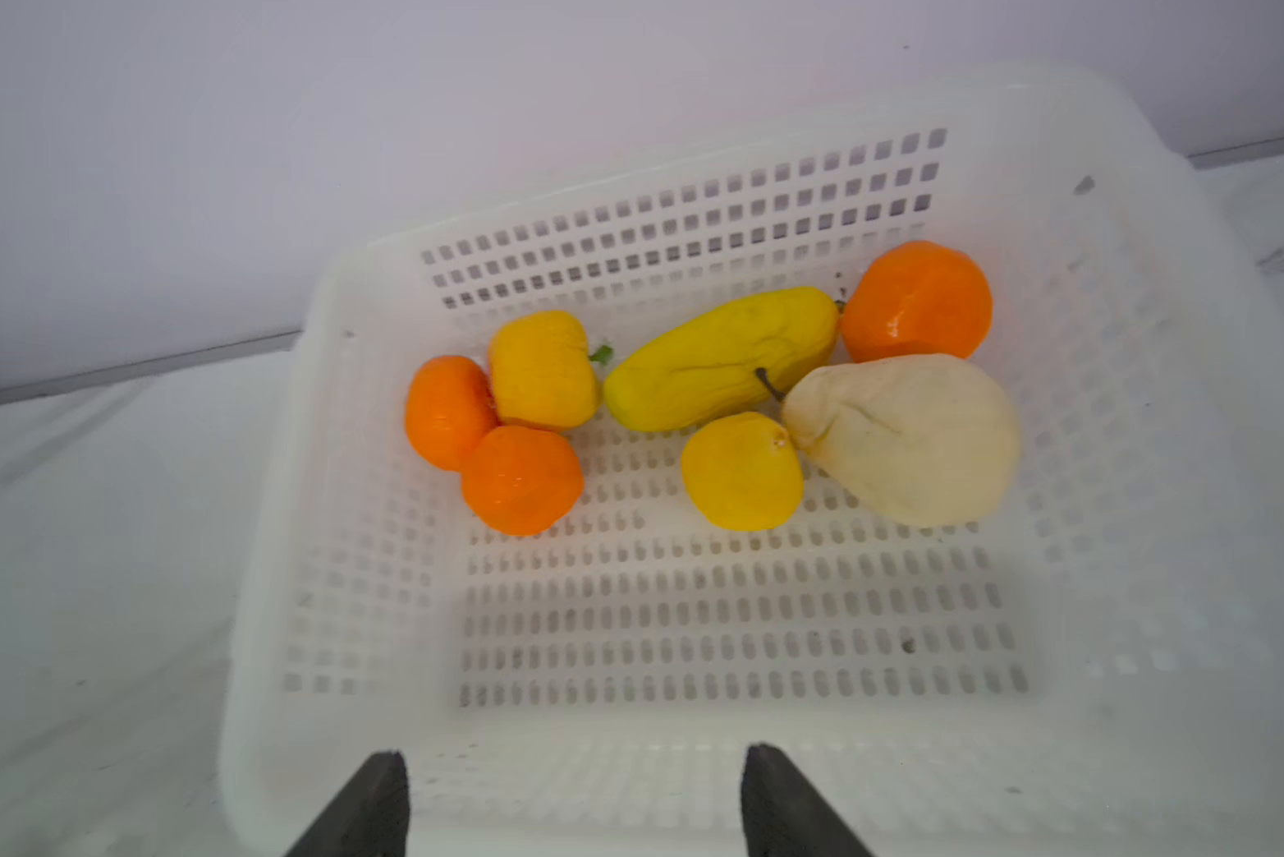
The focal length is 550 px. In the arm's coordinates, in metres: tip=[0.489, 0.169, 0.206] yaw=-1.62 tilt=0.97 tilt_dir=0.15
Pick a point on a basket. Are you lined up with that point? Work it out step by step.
Basket: at (1056, 684)
Going straight down, the gripper lands at: (662, 767)
Offset right in the picture ~ 0.155 m
Offset up in the picture ~ 0.026 m
Picture right, in the arm's axes = (cos(yaw), sin(yaw)) = (cos(-1.62), sin(-1.62)) = (-0.049, -0.999)
Picture up, in the arm's axes = (-sin(yaw), cos(yaw)) = (0.999, -0.049)
Move = offset right * picture right + offset up * picture up = 0.155 * (-0.049, -0.999) + 0.026 * (0.999, -0.049) = (0.018, -0.156) m
Goal = tip + move = (0.489, 0.169) + (0.018, -0.156) = (0.507, 0.013) m
Length of the move = sqrt(0.018**2 + (-0.156)**2) = 0.157 m
Lined up (within 0.02 m)? 0.157 >= 0.02, so no
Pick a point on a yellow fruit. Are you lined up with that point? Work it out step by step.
Yellow fruit: at (738, 458)
Going straight down, the gripper lands at: (662, 767)
Offset right in the picture ~ 0.045 m
Offset up in the picture ~ 0.111 m
Picture right, in the arm's axes = (cos(yaw), sin(yaw)) = (cos(-1.62), sin(-1.62)) = (-0.049, -0.999)
Picture up, in the arm's axes = (-sin(yaw), cos(yaw)) = (0.999, -0.049)
Move = offset right * picture right + offset up * picture up = 0.045 * (-0.049, -0.999) + 0.111 * (0.999, -0.049) = (0.109, -0.050) m
Goal = tip + move = (0.489, 0.169) + (0.109, -0.050) = (0.598, 0.119) m
Length of the move = sqrt(0.109**2 + (-0.050)**2) = 0.120 m
Lined up (within 0.02 m)? 0.120 >= 0.02, so no
